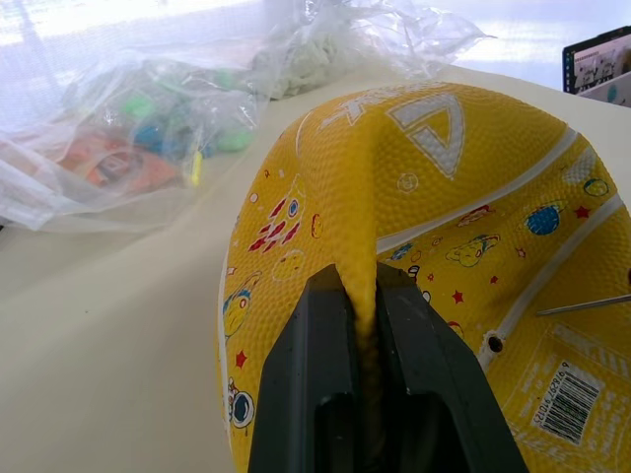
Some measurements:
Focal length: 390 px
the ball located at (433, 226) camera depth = 11.6 cm
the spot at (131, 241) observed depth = 29.4 cm
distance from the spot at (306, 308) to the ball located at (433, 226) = 6.0 cm
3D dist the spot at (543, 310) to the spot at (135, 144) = 34.8 cm
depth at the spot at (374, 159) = 9.2 cm
